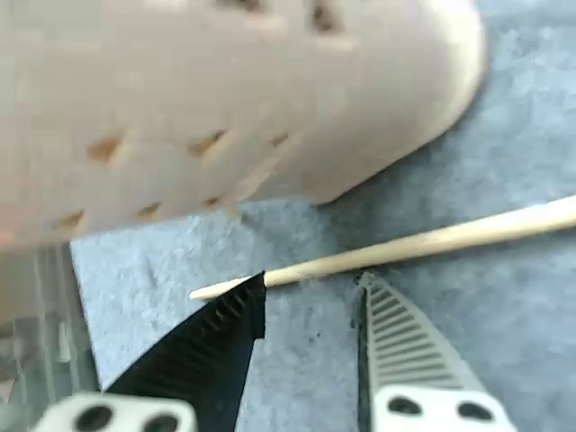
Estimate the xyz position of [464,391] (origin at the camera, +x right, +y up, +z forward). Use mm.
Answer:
(35, -34, 77)

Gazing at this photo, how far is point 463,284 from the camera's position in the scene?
11.3 cm

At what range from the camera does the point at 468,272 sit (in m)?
0.112

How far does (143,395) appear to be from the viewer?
79mm

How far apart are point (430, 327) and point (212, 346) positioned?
5.2 cm

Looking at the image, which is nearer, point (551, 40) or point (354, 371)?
point (551, 40)

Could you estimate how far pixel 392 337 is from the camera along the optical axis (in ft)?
0.314

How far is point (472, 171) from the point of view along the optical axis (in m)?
0.110

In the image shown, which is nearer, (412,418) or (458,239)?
(412,418)

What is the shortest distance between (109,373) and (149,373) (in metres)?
0.272

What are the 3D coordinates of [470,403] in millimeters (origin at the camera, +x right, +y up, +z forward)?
(35, -35, 75)

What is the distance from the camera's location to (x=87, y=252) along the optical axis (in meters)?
0.338

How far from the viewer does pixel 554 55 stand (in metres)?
0.095

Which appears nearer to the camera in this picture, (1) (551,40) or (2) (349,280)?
(1) (551,40)

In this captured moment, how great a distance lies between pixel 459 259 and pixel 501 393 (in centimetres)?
3.6

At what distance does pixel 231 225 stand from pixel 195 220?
3.2 cm

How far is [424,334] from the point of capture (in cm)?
9.5

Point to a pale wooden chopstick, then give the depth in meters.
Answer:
[432, 238], 0.115 meters
